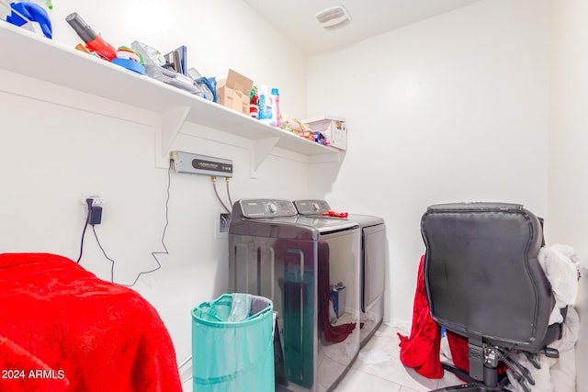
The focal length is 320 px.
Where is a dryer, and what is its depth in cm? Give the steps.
Position in the image: (366, 262)
Edges: (325, 201), (382, 319)
Apparent span = sqrt((382 - 325)^2 + (319 - 201)^2) = 131 px
Actual span: about 97.0 cm
Distance from the camera = focal length * actual span / apparent span = 320 * 97.0 / 131 = 236.9 cm
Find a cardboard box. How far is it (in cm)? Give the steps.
Position in the image: (235, 92)
Edges: (229, 70), (241, 112)
Apparent span = sqrt((241 - 229)^2 + (112 - 70)^2) = 44 px
Actual span: about 25.8 cm
Distance from the camera = focal length * actual span / apparent span = 320 * 25.8 / 44 = 187.6 cm
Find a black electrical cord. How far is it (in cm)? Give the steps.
Position in the image: (164, 229)
Edges: (134, 285), (173, 160)
Apparent span = sqrt((173 - 134)^2 + (285 - 160)^2) = 131 px
Actual span: about 74.1 cm
Distance from the camera = focal length * actual span / apparent span = 320 * 74.1 / 131 = 181.0 cm
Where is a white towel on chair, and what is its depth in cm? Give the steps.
Position in the image: (560, 275)
Edges: (559, 244), (562, 320)
Apparent span = sqrt((562 - 559)^2 + (320 - 244)^2) = 76 px
Actual span: about 33.8 cm
Distance from the camera = focal length * actual span / apparent span = 320 * 33.8 / 76 = 142.3 cm
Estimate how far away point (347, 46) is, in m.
2.933
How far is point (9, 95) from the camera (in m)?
1.304
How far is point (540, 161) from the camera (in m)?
2.146
